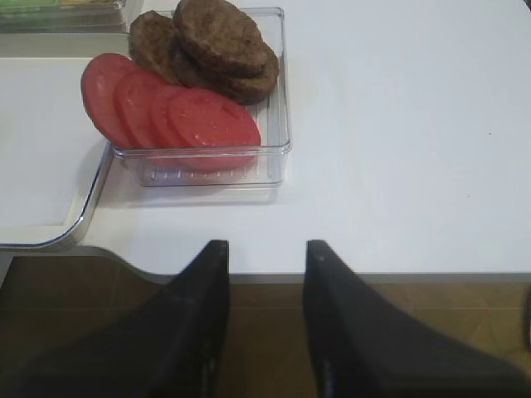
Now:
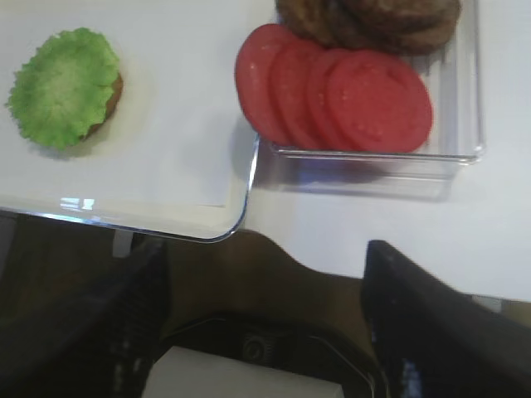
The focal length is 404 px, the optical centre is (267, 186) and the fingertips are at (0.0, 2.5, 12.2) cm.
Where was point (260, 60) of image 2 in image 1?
[108, 77]
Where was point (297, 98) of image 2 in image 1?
[141, 110]
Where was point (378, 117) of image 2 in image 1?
[214, 134]
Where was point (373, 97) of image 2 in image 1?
[210, 120]
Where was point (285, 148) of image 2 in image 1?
[127, 149]
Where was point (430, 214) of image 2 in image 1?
[262, 214]
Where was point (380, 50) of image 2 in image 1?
[217, 92]
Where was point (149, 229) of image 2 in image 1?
out of view
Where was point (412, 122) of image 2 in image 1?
[243, 141]
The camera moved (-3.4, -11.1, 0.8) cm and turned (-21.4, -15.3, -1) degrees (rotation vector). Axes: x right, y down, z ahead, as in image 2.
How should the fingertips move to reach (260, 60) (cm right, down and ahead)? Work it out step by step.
Match in image 1: (108, 77)
Lens distortion: small
With the camera's turn undone = (108, 77) rotated by (21.4, 15.3, 1) degrees = (210, -100)
Shift in y = -100 - 60 = -160 px
Pixels from centre = -100 - 186 = -286 px
Depth = (focal length * move down - pixels from centre * move ahead) / shift = (404 * (-11.1) - (-286) * 0.8) / (-160) = (-4484.4 - (-228.8)) / (-160) = -4255.6 / (-160) = 26.6 cm
Right of the camera = (x - centre x) * depth / focal length = (260 - 267) * 26.6 / 404 = -0.5 cm
Down from the camera = (y - centre y) * depth / focal length = (60 - 186) * 26.6 / 404 = -8.3 cm
From the fingertips = (right, down, depth) - fingertips = (-0.5, -8.3, 26.6) - (0.0, 2.5, 12.2) = (-0.5, -10.8, 14.4) cm
Between the fingers? no
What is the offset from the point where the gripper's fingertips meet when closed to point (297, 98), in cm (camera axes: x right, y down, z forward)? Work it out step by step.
Match in image 1: (141, 110)
Lens distortion: small
With the camera's turn undone = (141, 110) rotated by (21.4, 15.3, 1) degrees = (247, -61)
Shift in y = -61 - 98 = -159 px
Pixels from centre = -61 - 186 = -247 px
Depth = (focal length * move down - pixels from centre * move ahead) / shift = (404 * (-11.1) - (-247) * 0.8) / (-159) = (-4484.4 - (-197.6)) / (-159) = -4286.8 / (-159) = 27.0 cm
Right of the camera = (x - centre x) * depth / focal length = (297 - 267) * 27.0 / 404 = 2.0 cm
Down from the camera = (y - centre y) * depth / focal length = (98 - 186) * 27.0 / 404 = -5.9 cm
From the fingertips = (right, down, depth) - fingertips = (2.0, -5.9, 27.0) - (0.0, 2.5, 12.2) = (2.0, -8.4, 14.8) cm
Between the fingers? no
